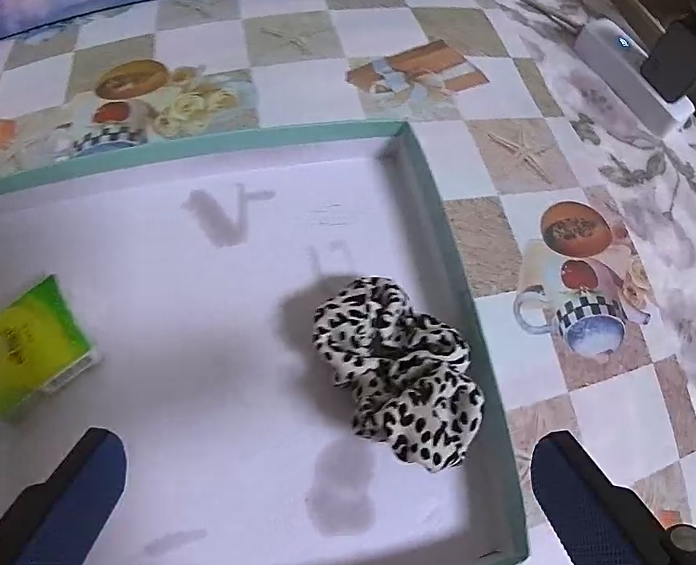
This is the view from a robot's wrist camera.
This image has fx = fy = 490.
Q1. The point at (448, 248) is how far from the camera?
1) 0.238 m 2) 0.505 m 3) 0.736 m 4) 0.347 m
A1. 1

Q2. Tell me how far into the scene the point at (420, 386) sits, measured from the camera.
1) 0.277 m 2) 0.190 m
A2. 2

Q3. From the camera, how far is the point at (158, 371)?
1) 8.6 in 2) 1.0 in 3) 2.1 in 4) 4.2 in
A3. 1

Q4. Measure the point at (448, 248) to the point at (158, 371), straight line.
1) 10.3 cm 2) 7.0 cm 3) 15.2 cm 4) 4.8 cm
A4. 3

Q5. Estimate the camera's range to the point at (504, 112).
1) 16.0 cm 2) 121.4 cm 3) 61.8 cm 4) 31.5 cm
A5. 4

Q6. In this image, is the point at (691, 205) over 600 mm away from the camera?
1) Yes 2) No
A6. 2

